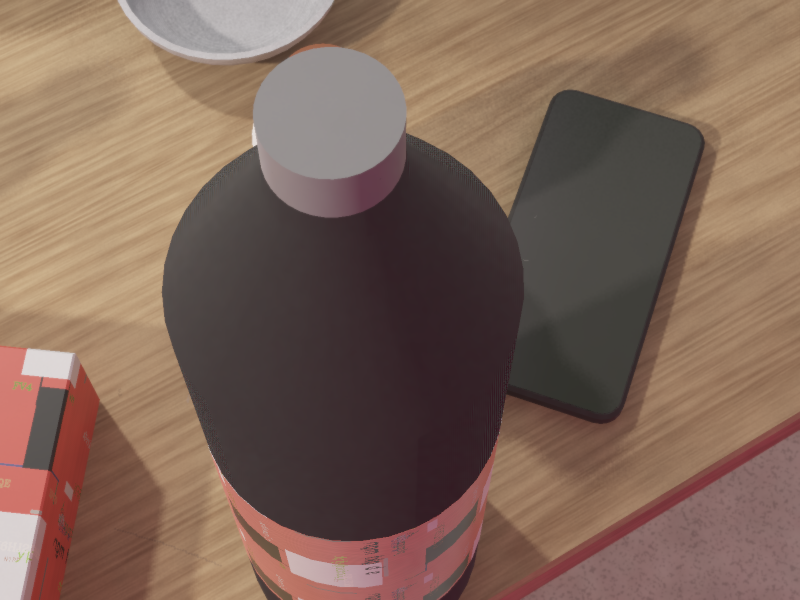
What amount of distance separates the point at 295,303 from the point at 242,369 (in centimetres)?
2.7

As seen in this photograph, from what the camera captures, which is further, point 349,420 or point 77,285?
point 77,285

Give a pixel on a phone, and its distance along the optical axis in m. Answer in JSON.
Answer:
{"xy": [595, 248], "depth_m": 0.617}

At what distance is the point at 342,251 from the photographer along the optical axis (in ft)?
1.018

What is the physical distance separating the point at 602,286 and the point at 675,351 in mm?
39

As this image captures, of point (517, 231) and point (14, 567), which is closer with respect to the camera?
point (14, 567)

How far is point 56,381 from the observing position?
547 mm

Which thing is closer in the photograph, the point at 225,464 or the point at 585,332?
the point at 225,464

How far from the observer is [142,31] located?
0.638m

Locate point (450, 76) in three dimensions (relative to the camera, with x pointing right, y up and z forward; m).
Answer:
(0.022, 0.099, 0.660)

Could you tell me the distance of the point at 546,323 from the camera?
0.603 metres

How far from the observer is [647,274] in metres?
0.612

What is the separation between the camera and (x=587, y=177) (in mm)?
630

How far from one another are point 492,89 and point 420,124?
36 millimetres

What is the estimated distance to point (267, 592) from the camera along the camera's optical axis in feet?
1.788

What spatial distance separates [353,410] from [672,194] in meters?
0.323

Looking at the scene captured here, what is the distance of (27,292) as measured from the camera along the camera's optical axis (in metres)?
0.618

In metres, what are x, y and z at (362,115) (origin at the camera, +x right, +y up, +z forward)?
(-0.007, 0.036, 0.292)
